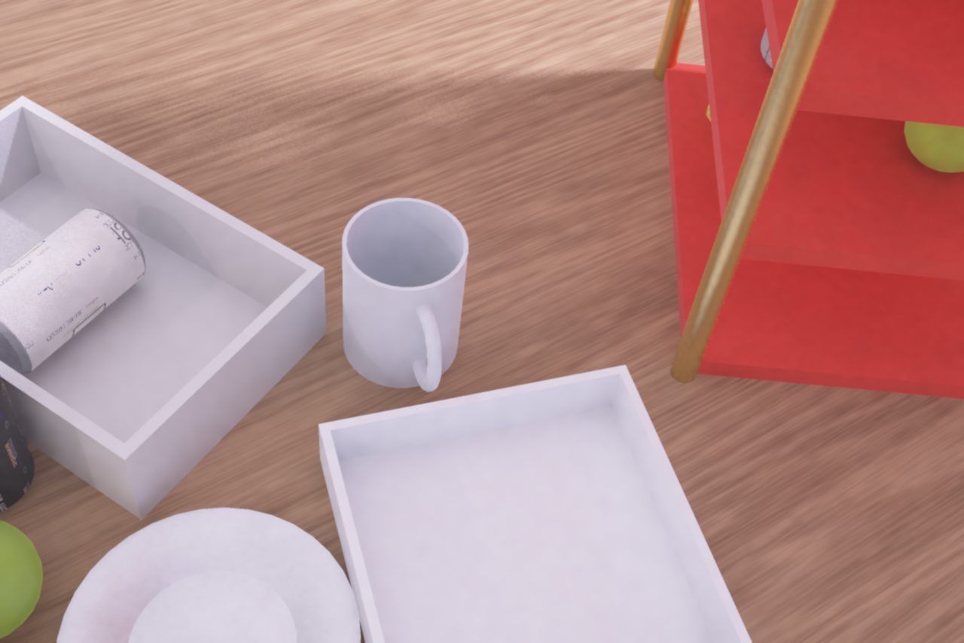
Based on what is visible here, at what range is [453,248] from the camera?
85.4 cm

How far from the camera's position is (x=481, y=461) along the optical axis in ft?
2.75

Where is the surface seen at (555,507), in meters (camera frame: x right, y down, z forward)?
(0.051, 0.130, 0.820)

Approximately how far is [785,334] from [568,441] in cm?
20.1

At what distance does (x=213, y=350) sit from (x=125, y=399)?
0.07m

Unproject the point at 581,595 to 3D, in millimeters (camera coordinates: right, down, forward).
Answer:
(66, 182, 779)

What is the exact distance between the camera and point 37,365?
2.744 feet

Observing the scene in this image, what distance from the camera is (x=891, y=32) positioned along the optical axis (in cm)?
73.4

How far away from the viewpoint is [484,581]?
780mm

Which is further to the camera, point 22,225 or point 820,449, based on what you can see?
point 22,225

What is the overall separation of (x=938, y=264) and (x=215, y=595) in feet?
1.73

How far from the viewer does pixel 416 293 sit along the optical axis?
0.79 metres

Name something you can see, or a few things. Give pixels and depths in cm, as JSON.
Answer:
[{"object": "can", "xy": [65, 285], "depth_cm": 83.3}]

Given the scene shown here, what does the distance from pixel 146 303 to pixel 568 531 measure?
367mm

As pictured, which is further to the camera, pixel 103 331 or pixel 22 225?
pixel 22 225

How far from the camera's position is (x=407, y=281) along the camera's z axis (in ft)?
2.99

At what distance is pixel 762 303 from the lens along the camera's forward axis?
0.94 m

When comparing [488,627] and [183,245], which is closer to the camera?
[488,627]
